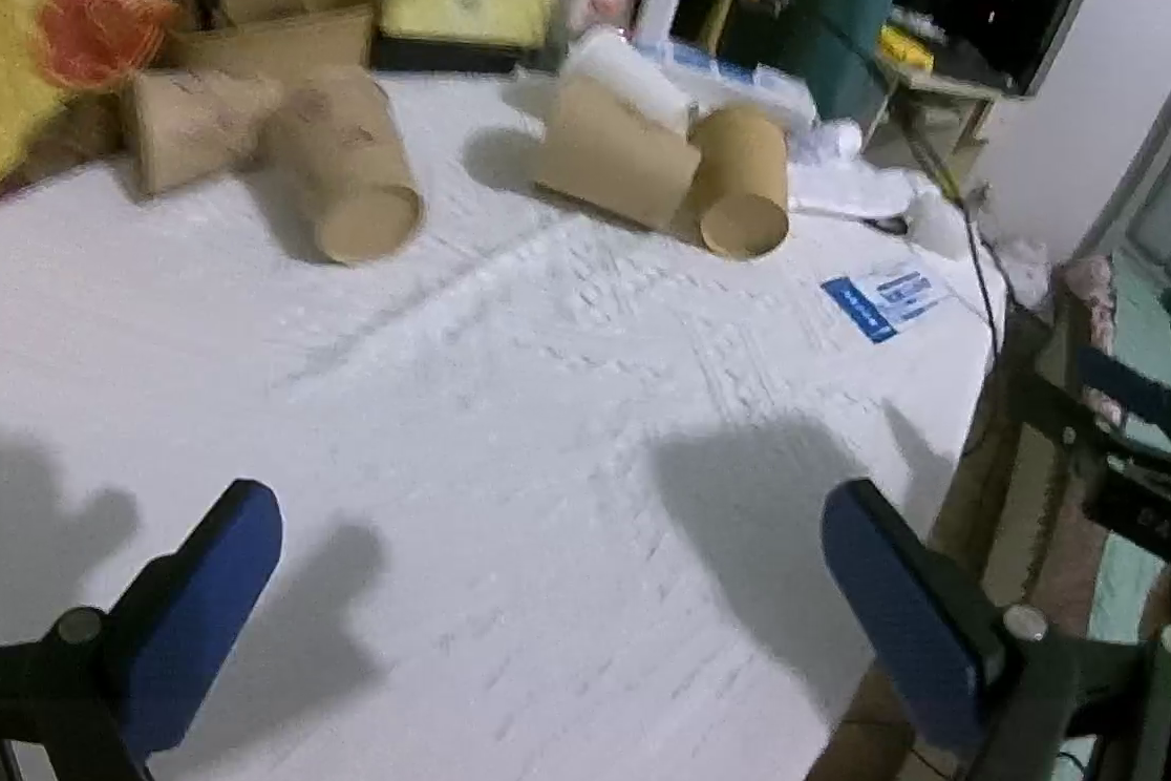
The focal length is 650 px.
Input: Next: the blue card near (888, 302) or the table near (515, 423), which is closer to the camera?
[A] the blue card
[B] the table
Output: [B] the table
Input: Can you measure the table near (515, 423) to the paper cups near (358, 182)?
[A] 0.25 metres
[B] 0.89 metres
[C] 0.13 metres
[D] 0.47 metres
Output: [C] 0.13 metres
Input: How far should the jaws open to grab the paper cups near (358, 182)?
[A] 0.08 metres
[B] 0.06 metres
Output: [B] 0.06 metres
